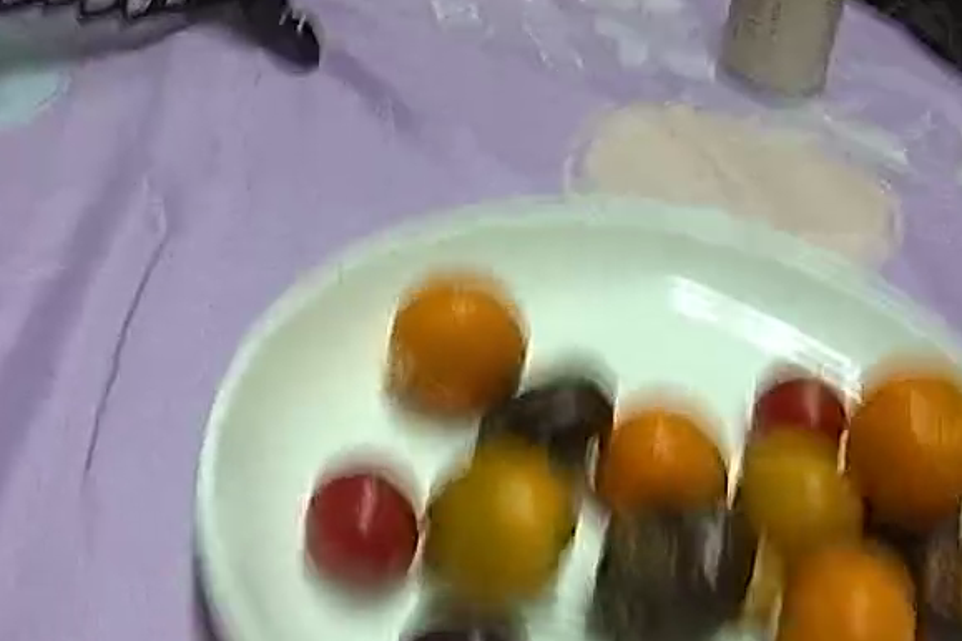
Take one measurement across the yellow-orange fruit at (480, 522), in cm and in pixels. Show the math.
Real size ~ 3.4 cm
Opposite edges: (432, 500), (561, 559)
Apparent size = sqrt((561 - 432)**2 + (559 - 500)**2) = 142 px
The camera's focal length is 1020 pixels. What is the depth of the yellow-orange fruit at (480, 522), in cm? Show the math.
Depth = focal length * real size / apparent size = 1020 * 3.4 / 142 = 24.4 cm
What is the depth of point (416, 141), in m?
0.457
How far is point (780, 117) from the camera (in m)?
0.522
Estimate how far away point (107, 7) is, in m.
0.503
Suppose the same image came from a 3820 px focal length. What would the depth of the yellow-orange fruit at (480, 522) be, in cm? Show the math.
Depth = focal length * real size / apparent size = 3820 * 3.4 / 142 = 91.5 cm
